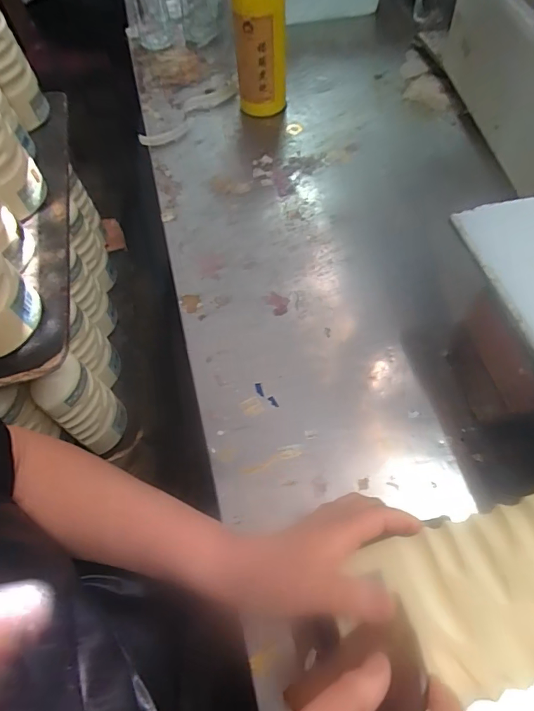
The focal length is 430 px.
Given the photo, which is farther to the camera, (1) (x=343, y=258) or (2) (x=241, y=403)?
(1) (x=343, y=258)

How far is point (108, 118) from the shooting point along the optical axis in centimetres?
138.0

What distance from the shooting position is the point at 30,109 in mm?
675

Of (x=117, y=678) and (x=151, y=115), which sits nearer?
(x=117, y=678)

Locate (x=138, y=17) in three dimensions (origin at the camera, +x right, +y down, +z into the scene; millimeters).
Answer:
(-220, -572, 807)

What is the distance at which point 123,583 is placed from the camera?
1.157ft

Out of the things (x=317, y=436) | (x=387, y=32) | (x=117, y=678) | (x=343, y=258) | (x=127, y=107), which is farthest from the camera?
(x=127, y=107)

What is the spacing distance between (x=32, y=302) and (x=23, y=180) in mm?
189

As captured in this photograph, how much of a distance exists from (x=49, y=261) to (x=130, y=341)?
0.971 feet

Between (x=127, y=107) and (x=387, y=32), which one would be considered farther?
(x=127, y=107)

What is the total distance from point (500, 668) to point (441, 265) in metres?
0.458

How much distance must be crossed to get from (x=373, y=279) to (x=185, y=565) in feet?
1.386

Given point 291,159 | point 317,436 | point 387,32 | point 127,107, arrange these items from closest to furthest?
point 317,436
point 291,159
point 387,32
point 127,107

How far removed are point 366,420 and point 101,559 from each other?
0.287m

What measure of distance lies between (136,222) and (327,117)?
1.147 m

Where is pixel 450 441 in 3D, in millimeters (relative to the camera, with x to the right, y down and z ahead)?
(194, 94, 440)

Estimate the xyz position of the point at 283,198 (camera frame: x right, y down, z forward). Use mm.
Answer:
(25, -226, 660)

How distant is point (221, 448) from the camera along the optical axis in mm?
439

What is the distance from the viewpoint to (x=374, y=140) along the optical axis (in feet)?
2.439

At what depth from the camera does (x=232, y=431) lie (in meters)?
0.451

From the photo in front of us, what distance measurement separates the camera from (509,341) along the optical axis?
380 mm

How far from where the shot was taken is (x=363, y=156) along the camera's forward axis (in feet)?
2.377

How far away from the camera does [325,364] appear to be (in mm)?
500
